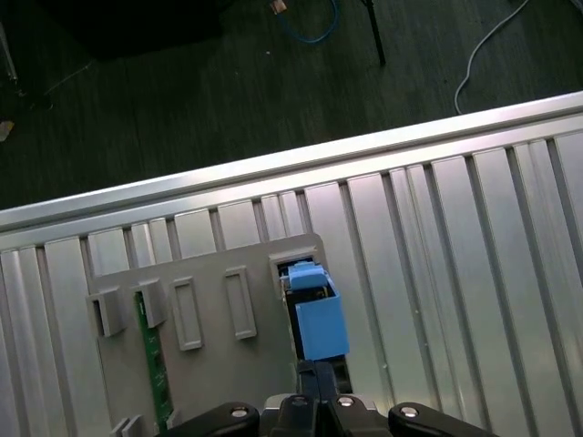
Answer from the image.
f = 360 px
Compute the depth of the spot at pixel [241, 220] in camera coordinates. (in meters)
0.322 m

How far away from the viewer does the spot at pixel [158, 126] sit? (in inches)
44.3 in

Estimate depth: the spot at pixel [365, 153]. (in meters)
0.332 m

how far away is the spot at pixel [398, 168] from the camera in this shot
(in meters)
0.328 m

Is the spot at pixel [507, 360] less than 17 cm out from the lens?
no

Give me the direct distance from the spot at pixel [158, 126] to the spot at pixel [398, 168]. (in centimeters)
98.4 cm

